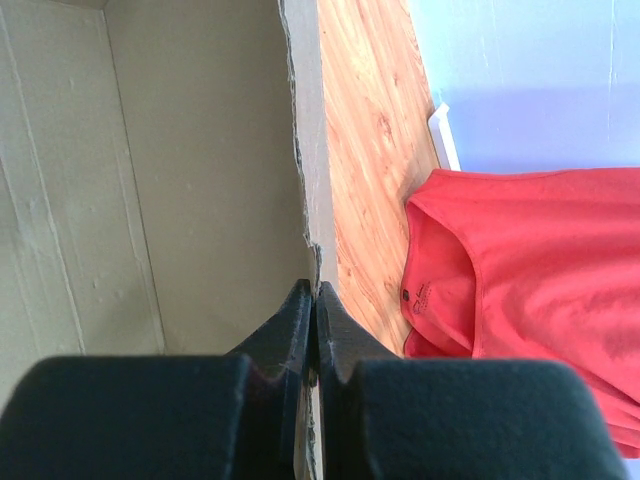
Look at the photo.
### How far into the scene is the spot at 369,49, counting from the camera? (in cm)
49.1 cm

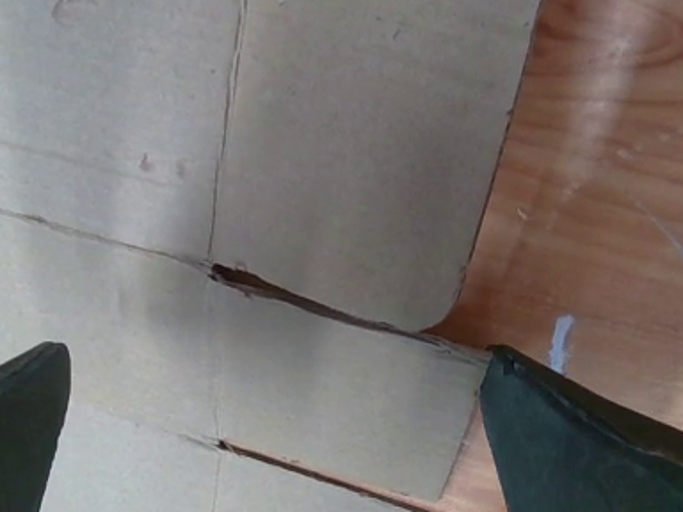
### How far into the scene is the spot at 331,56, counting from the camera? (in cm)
13.6 cm

